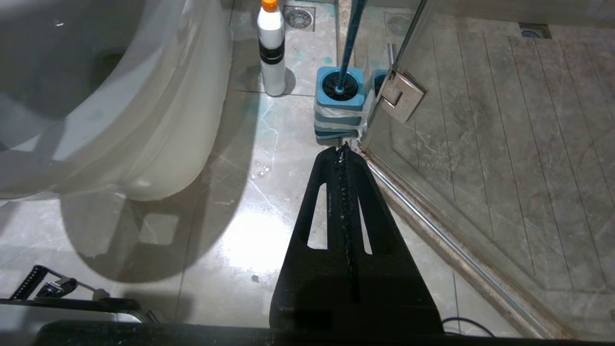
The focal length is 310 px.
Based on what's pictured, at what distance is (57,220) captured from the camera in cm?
68.7

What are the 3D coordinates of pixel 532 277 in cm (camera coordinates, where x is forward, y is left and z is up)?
(59.1, -41.8, -19.2)

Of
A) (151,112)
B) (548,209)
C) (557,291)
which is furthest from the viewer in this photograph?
(557,291)

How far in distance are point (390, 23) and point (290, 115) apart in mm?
412

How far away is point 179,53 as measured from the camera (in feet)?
1.235

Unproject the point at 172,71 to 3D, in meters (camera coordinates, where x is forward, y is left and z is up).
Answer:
(0.379, 0.169, 0.127)

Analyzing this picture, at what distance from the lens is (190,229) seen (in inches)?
27.25

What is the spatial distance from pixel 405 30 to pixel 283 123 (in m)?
0.428

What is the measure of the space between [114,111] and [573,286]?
2.399 ft

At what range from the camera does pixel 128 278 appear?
2.123ft

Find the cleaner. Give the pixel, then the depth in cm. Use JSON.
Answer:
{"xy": [271, 46], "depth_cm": 67.2}

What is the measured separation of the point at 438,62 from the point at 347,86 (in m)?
0.249

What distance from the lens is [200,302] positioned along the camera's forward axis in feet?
2.092

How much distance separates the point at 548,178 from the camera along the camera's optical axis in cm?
43.8

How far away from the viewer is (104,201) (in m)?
0.706

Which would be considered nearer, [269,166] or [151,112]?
[151,112]

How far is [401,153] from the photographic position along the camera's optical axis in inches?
24.54

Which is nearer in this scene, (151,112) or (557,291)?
(151,112)
